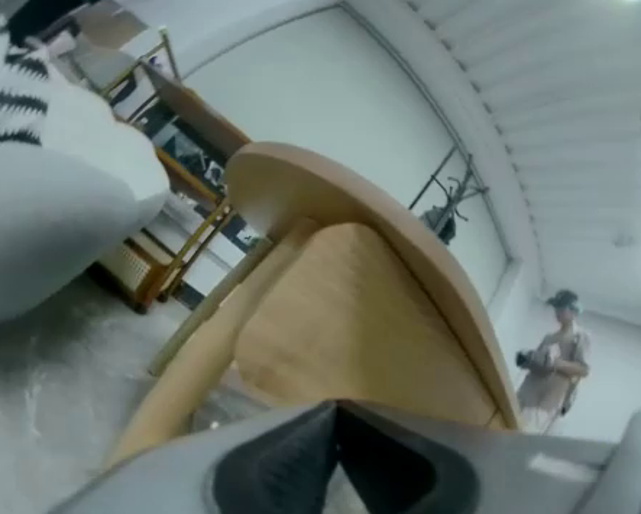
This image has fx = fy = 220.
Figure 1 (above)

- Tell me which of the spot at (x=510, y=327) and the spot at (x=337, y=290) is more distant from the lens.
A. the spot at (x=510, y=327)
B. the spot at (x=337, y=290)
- A. the spot at (x=510, y=327)
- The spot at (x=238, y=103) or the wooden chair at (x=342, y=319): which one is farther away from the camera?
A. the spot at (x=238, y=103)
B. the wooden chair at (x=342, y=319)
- A. the spot at (x=238, y=103)
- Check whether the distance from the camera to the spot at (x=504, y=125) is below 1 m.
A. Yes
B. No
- B. No
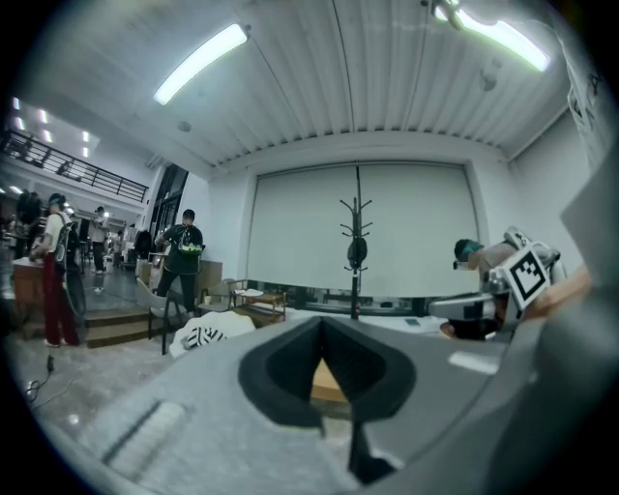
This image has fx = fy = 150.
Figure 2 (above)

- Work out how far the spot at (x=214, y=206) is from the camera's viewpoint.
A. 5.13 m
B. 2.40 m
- B. 2.40 m
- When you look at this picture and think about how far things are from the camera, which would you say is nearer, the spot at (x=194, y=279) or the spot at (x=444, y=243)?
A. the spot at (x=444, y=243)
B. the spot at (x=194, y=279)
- A. the spot at (x=444, y=243)
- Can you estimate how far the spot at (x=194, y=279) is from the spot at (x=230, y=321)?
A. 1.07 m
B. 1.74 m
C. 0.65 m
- A. 1.07 m
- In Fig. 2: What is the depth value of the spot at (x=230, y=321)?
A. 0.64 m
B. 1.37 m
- B. 1.37 m
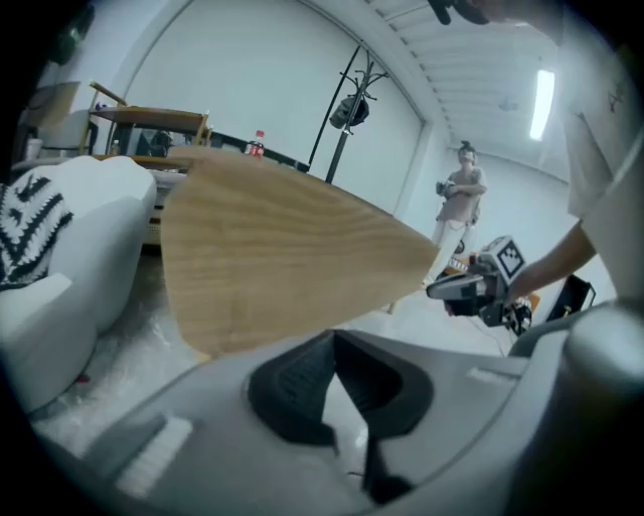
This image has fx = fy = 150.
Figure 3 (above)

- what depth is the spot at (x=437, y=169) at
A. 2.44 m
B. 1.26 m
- A. 2.44 m
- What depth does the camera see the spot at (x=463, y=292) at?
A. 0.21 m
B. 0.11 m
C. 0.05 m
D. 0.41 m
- A. 0.21 m
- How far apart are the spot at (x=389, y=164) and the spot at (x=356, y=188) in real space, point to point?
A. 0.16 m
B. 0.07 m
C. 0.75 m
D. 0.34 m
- C. 0.75 m
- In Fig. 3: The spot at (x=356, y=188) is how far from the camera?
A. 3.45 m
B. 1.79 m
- B. 1.79 m
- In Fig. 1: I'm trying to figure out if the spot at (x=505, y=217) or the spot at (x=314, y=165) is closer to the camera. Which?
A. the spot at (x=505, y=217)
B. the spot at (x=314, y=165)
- B. the spot at (x=314, y=165)
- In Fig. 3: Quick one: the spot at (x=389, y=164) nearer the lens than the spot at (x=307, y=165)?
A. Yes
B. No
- B. No
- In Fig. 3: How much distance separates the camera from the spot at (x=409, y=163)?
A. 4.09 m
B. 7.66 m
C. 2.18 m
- C. 2.18 m
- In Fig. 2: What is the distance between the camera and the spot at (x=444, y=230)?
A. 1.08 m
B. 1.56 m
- B. 1.56 m
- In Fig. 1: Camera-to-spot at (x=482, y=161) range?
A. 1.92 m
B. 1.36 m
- A. 1.92 m
